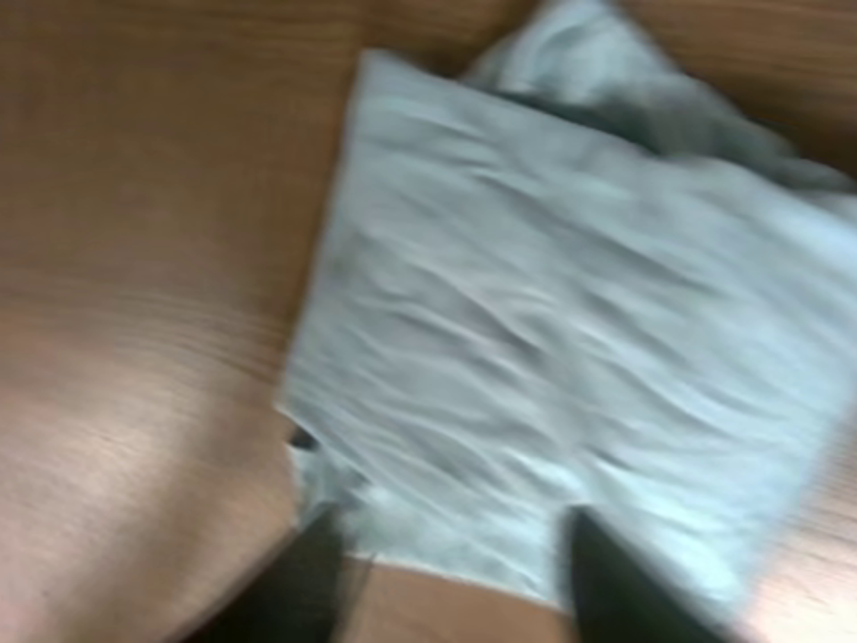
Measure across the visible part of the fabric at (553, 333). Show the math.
Physical span ≈ 24.8 cm
Endpoints: (411, 567), (704, 87)
Span in pixels = sqrt((704 - 411)^2 + (567 - 87)^2) = 562 px
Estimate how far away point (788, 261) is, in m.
0.19
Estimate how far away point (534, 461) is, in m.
0.22
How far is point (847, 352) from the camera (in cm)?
19.4
